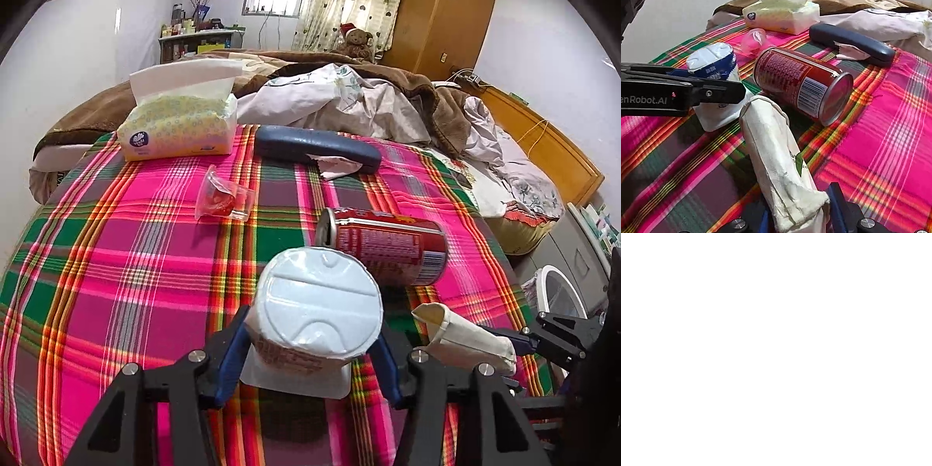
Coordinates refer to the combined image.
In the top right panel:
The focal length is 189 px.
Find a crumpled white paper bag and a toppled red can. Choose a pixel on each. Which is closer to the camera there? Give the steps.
Crumpled white paper bag: at (782, 165), depth ≈ 9.2 cm
Toppled red can: at (804, 82), depth ≈ 13.8 cm
Comparison: 9.2 < 13.8
Closer to the camera: crumpled white paper bag
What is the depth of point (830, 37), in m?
0.258
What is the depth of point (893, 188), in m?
0.129
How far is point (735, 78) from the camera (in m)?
0.152
